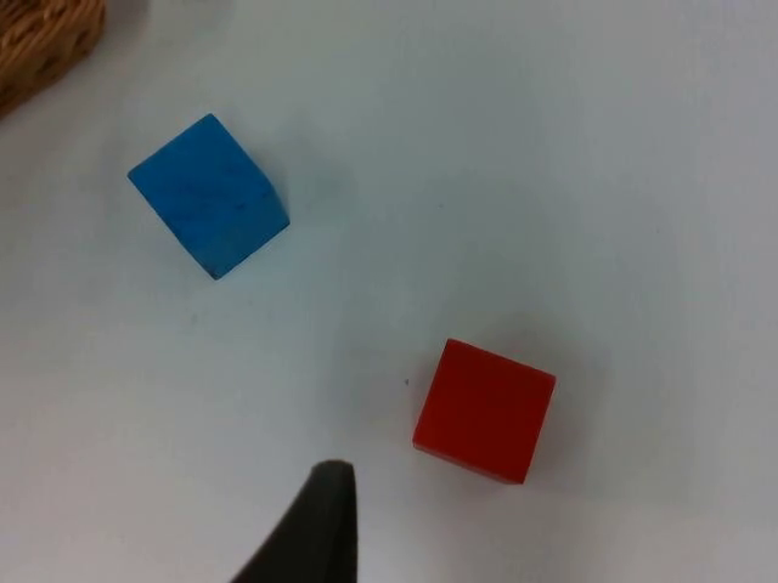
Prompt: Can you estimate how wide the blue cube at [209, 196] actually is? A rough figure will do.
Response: about 66mm

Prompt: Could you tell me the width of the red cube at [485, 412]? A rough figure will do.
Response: about 49mm

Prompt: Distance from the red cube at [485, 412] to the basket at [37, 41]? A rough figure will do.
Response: about 269mm

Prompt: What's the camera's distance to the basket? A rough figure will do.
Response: about 351mm

